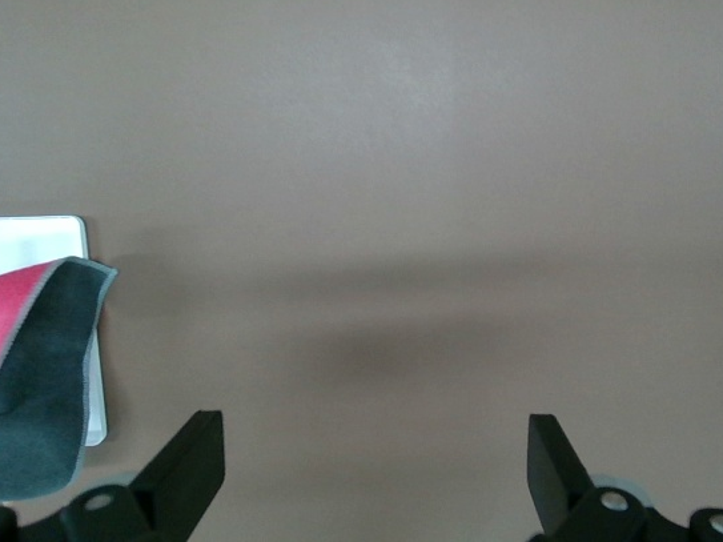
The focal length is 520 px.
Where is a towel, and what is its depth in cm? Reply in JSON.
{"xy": [41, 308], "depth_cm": 46.6}
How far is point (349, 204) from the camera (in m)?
0.512
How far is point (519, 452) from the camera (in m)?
0.551
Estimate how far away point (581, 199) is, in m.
0.516
